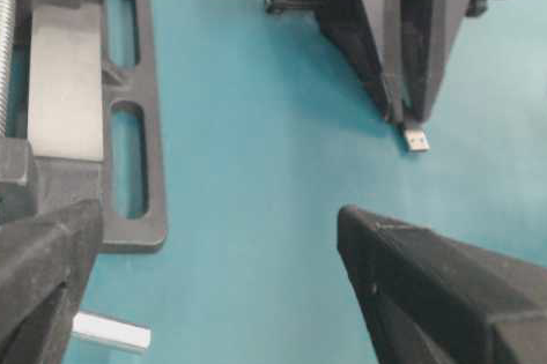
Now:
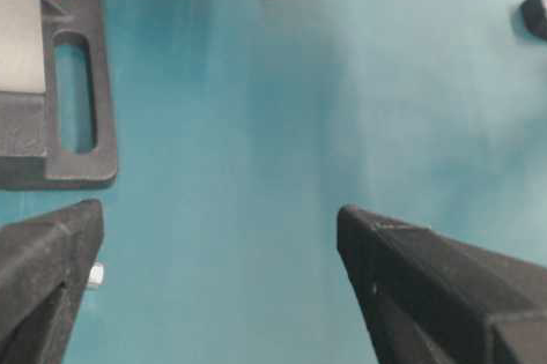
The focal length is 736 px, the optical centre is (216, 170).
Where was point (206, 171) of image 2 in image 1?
[250, 239]
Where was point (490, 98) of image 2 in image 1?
[530, 176]
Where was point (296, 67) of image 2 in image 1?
[340, 140]
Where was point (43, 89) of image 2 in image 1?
[101, 156]
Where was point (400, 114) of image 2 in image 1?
[440, 189]
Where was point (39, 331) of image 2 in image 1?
on the gripper
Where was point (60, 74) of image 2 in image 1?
[115, 141]
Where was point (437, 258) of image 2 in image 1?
on the gripper
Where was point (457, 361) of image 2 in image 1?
on the gripper
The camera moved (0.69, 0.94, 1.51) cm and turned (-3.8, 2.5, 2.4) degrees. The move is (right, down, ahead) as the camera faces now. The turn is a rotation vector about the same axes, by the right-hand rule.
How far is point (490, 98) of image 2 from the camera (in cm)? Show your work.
Match in image 1: (530, 176)
Lens distortion: small
Without the rotation = (530, 176) rotated by (3.8, -2.5, -2.4) degrees = (492, 115)
Shift in y = 115 - 98 = 17 px
Pixels from centre = 115 - 170 = -55 px
Depth = (focal length * move down - pixels from centre * move ahead) / shift = (736 * 0.94 - (-55) * 1.51) / 17 = (691.84 - (-83.05)) / 17 = 774.89 / 17 = 45.6 cm
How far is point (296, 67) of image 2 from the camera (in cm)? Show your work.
Match in image 1: (340, 140)
Lens distortion: small
Without the rotation = (340, 140) rotated by (3.8, -2.5, -2.4) degrees = (305, 87)
Shift in y = 87 - 67 = 20 px
Pixels from centre = 87 - 170 = -83 px
Depth = (focal length * move down - pixels from centre * move ahead) / shift = (736 * 0.94 - (-83) * 1.51) / 20 = (691.84 - (-125.33)) / 20 = 817.17 / 20 = 40.9 cm
